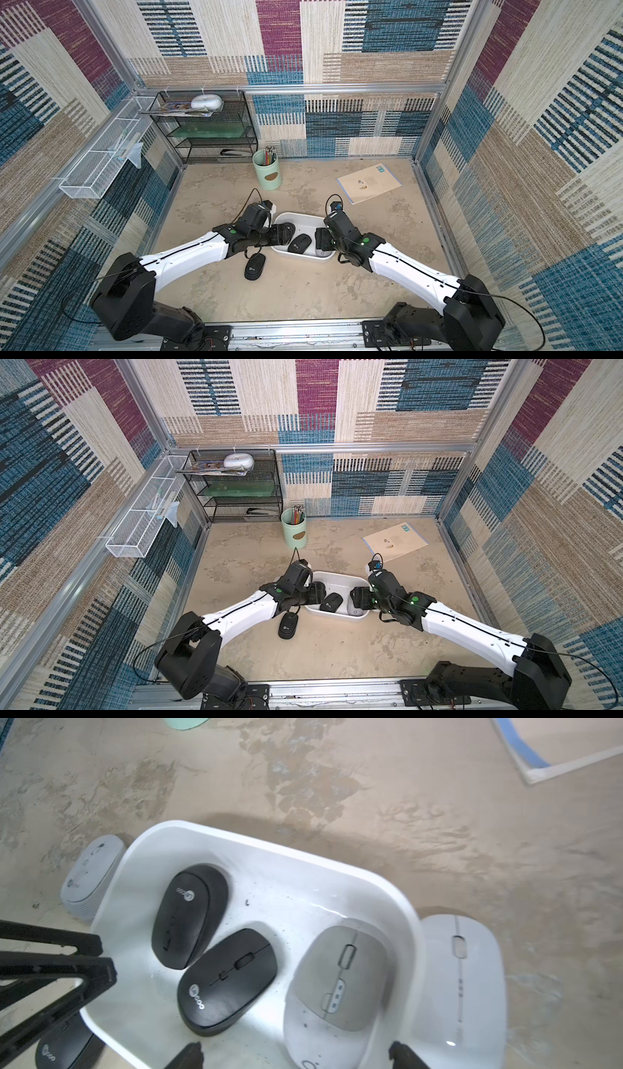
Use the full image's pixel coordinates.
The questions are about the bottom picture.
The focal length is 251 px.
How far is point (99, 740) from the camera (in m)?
0.38
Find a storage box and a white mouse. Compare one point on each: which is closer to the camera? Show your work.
Storage box: at (310, 878), depth ≈ 19.5 cm
White mouse: at (93, 874), depth ≈ 28.5 cm
Comparison: 19.5 < 28.5
Closer: storage box
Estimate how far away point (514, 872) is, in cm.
19.2
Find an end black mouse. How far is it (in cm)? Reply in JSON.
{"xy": [190, 915], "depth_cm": 23.1}
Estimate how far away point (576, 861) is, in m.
0.18
